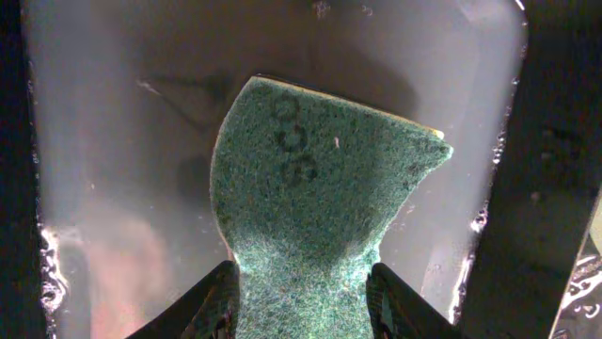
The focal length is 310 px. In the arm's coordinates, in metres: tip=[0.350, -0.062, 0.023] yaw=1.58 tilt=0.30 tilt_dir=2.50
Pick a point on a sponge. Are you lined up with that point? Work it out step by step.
Sponge: pixel (310, 197)
Spot straight below the gripper: (296, 265)
Error right in the image ≈ 0.005 m
Error up in the image ≈ 0.024 m
Image right, in the arm's axes = (cos(yaw), sin(yaw)) = (cos(1.58), sin(1.58)) = (-0.009, 1.000)
Image up, in the arm's axes = (-sin(yaw), cos(yaw)) = (-1.000, -0.009)
Move = error right · image right + error up · image up = 0.005 · (-0.009, 1.000) + 0.024 · (-1.000, -0.009) = (-0.024, 0.005) m
Goal = tip + move = (0.350, -0.062) + (-0.024, 0.005) = (0.326, -0.057) m
Distance to move = √((-0.024)² + 0.005²) = 0.025 m
Lined up (within 0.02 m)? 0.025 ≥ 0.02, so no
